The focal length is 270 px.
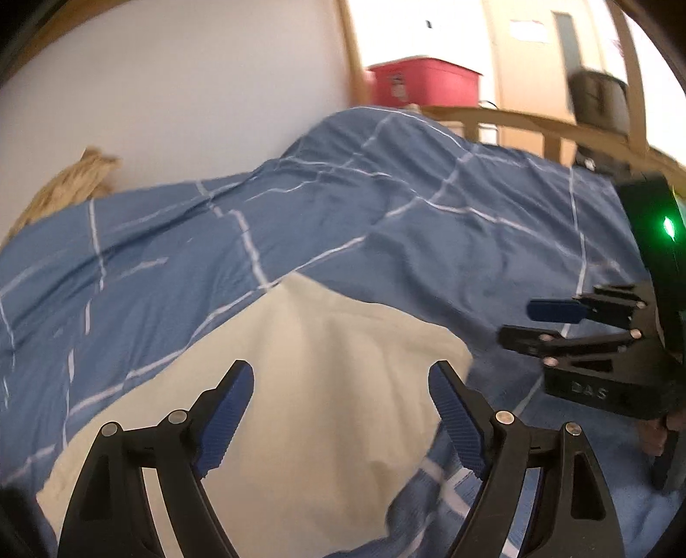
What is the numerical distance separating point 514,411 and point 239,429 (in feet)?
0.671

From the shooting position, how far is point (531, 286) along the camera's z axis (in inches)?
9.55

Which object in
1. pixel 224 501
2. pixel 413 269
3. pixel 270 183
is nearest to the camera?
pixel 224 501

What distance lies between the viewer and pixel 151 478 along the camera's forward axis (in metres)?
0.119

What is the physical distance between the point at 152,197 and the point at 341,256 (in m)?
0.575

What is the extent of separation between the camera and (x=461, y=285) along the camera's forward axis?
0.266 metres

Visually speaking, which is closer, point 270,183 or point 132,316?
point 132,316

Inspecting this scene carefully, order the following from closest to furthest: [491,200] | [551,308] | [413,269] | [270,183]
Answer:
[551,308]
[413,269]
[491,200]
[270,183]

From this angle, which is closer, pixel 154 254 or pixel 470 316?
pixel 470 316

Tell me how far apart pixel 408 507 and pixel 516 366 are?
0.136 metres

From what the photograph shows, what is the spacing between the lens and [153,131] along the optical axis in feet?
2.144

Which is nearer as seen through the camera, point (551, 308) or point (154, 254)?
point (551, 308)

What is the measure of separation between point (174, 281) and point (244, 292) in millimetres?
102

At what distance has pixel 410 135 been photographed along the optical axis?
0.656 m

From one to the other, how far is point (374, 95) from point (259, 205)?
0.996 m

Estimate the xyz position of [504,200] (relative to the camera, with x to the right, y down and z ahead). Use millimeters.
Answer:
(299, -149, 417)

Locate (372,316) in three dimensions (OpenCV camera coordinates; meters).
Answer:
(0.027, 0.034, 0.238)

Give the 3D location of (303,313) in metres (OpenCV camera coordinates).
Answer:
(-0.039, 0.034, 0.264)

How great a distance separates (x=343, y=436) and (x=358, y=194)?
1.409 ft

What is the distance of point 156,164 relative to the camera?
70.8 cm

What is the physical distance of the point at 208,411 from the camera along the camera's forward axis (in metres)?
0.071

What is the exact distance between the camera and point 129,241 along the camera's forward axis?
472mm

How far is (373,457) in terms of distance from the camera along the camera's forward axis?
13.2 cm
